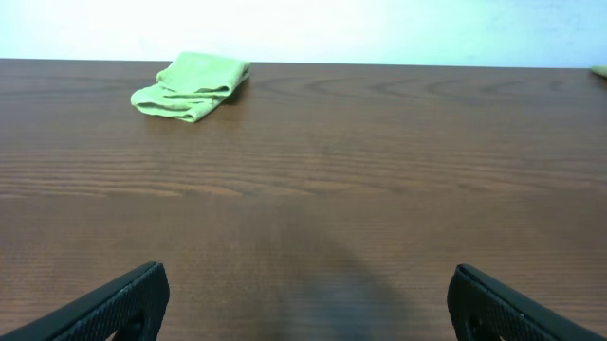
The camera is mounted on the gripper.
required lateral move for the cloth at x=201, y=79:
left
end effector to the cloth at x=201, y=79 axial:
39.6 cm
